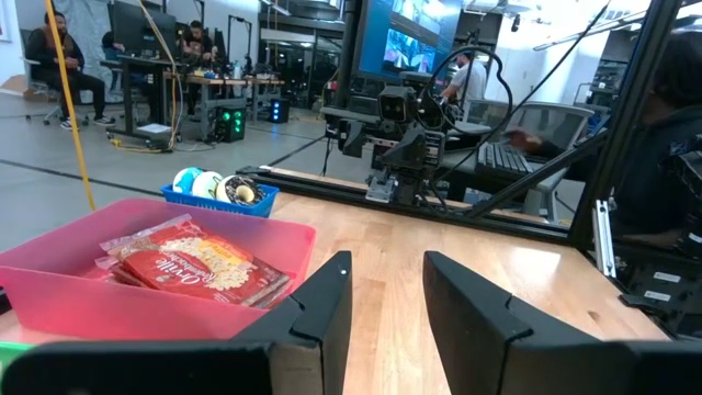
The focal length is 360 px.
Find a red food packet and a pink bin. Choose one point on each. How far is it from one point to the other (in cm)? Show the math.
Red food packet: at (181, 259), depth ≈ 37.9 cm
Pink bin: at (67, 303), depth ≈ 29.2 cm
Difference in the image plane ≈ 5.8 cm
Depth difference = 37.9 - 29.2 = 8.7 cm
Straight-line distance = √(difference in the image plane² + depth difference²) = √(5.8² + 8.7²) = 10.5 cm
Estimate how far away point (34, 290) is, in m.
0.292
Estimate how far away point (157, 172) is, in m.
3.292
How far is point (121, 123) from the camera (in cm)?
444.3
